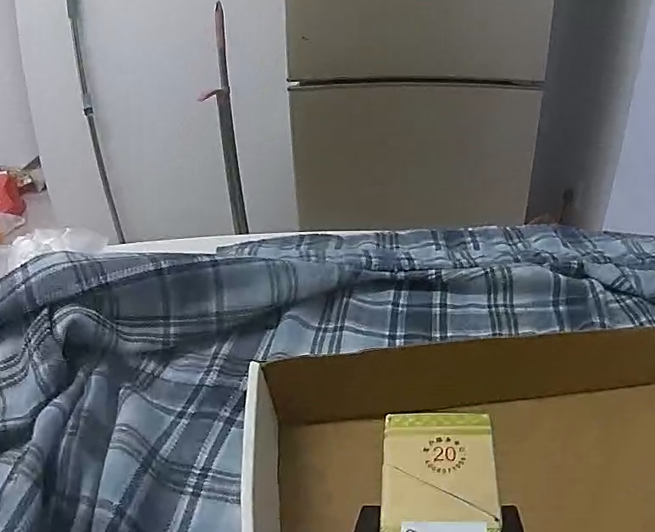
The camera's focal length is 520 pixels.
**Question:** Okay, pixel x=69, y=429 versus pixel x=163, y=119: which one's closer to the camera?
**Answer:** The closer one is pixel x=69, y=429.

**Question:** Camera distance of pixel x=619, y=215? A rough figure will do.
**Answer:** About 1210 millimeters.

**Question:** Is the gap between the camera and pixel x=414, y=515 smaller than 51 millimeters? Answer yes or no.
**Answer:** No.

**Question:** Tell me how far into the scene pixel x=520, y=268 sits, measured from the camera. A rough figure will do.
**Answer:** Approximately 314 millimeters.

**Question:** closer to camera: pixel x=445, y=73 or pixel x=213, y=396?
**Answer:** Closer: pixel x=213, y=396

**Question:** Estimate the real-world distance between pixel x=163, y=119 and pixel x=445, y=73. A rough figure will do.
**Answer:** I get 913 millimeters.

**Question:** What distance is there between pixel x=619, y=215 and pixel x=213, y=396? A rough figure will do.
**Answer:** About 1266 millimeters.

